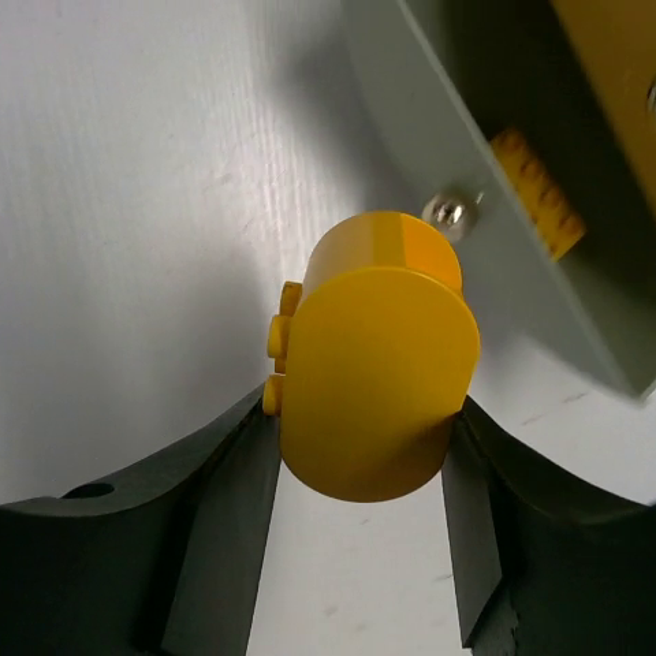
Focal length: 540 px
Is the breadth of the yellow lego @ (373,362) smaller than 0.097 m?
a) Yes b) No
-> a
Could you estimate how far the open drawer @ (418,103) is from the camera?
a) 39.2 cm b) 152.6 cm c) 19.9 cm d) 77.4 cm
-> c
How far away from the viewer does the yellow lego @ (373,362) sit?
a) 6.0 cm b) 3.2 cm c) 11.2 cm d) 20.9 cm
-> c
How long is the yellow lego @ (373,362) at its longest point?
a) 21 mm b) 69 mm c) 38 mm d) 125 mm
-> b
